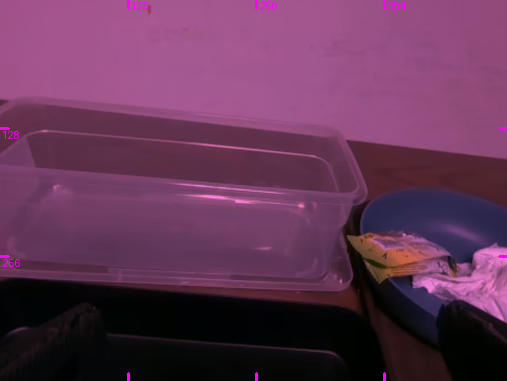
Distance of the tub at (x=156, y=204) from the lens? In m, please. Roughly 0.279 meters.
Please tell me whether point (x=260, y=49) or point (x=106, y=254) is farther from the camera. That would be point (x=260, y=49).
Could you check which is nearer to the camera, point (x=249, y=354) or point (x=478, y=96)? Point (x=249, y=354), it seems.
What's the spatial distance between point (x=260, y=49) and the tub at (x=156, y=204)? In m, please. Roughly 0.358 meters in a straight line.
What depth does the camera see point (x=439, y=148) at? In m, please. Roughly 0.603 meters from the viewpoint.
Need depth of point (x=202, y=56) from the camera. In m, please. Roughly 0.558 meters from the viewpoint.
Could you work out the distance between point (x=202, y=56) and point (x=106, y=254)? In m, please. Close to 0.360 meters.
